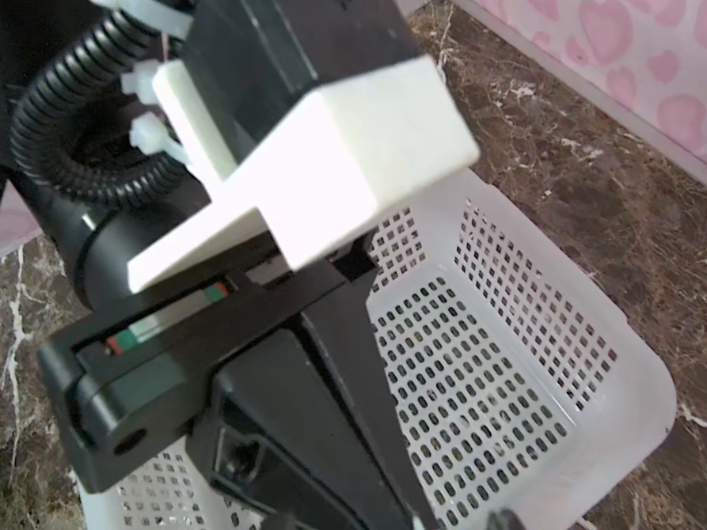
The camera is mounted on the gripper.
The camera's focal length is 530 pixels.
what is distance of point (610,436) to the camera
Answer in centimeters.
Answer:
34.4cm.
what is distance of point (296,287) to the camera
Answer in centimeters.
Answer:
14.7cm.
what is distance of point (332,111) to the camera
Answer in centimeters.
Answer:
7.6cm.
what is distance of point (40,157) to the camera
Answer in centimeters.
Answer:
13.4cm.
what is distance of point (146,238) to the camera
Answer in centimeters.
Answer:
15.7cm.
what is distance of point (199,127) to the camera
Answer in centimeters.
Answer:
9.8cm.
